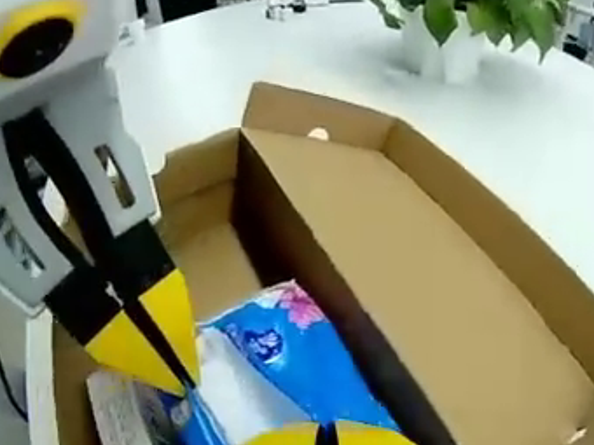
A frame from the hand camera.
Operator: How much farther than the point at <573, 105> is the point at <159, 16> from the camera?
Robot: 118.8 cm.
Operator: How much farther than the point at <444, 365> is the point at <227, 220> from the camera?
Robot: 19.1 cm.
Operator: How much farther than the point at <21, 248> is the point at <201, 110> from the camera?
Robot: 43.9 cm.
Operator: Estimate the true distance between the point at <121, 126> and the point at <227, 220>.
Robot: 20.4 cm.
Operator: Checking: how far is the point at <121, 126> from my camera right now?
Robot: 12.7 cm.
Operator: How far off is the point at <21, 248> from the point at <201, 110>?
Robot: 47.7 cm.
